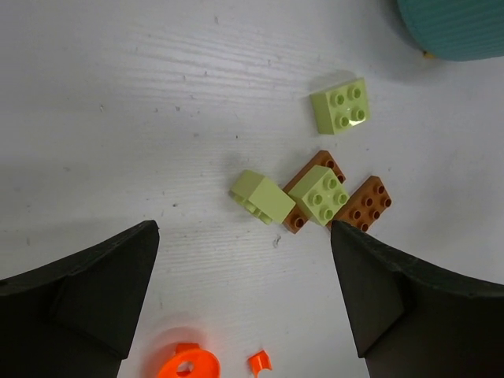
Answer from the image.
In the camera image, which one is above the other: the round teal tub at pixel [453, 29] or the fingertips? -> the round teal tub at pixel [453, 29]
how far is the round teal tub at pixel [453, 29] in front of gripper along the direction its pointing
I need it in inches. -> 5.7 inches
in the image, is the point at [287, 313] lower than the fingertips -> yes
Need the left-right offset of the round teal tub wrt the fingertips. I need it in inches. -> right by 5.9 inches
